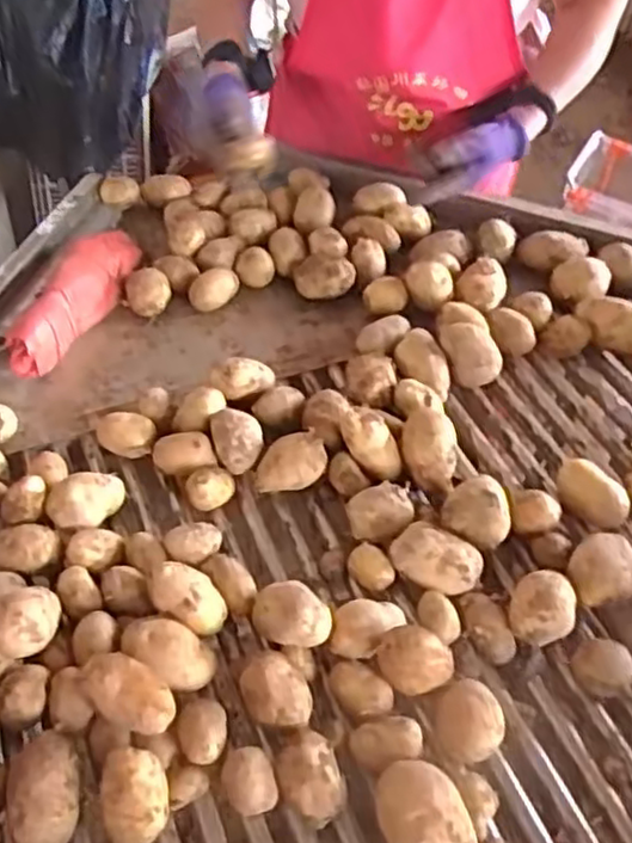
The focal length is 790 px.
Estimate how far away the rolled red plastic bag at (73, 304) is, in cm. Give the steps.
Opposite edges: (126, 233), (16, 375)
Physical span: about 22.8 cm
Span in the image = sqrt((126 - 16)^2 + (375 - 233)^2) = 180 px
Distance from the camera = focal length * physical span / span in the image = 790 * 22.8 / 180 = 100.1 cm
